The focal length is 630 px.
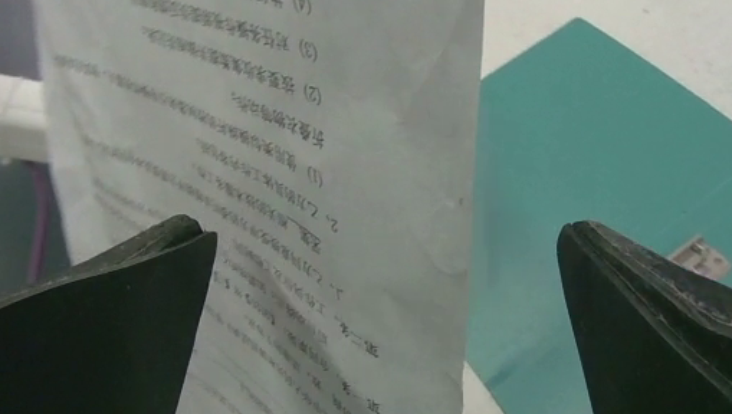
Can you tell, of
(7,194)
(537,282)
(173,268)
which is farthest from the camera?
(7,194)

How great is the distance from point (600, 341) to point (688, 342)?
0.037 metres

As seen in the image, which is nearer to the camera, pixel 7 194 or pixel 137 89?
pixel 137 89

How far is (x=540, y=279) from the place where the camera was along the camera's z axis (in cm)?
49.6

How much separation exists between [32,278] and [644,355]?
0.664 meters

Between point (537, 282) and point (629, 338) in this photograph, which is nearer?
point (629, 338)

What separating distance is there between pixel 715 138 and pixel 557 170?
0.136m

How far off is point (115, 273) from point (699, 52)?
1.990ft

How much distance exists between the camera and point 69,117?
20.5cm

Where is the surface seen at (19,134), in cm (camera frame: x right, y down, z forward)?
(-26.0, -5.5, 47.6)

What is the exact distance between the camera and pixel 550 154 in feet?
1.817

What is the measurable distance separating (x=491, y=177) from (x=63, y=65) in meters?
0.422

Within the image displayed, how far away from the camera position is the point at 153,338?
4.68 inches

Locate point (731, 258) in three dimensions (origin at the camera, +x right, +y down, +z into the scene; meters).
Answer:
(0.277, 0.039, 0.462)

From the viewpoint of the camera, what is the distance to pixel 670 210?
1.622 ft

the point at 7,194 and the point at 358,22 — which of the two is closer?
the point at 358,22

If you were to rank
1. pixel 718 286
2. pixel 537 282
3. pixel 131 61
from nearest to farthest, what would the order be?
pixel 718 286 → pixel 131 61 → pixel 537 282

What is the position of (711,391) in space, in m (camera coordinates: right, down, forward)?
(0.044, 0.023, 0.078)

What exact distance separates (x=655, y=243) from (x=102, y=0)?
17.65 inches

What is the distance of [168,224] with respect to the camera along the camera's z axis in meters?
0.136

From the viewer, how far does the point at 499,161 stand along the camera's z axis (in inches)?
22.24

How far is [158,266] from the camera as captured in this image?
4.75 inches

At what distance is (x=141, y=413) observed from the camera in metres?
0.115
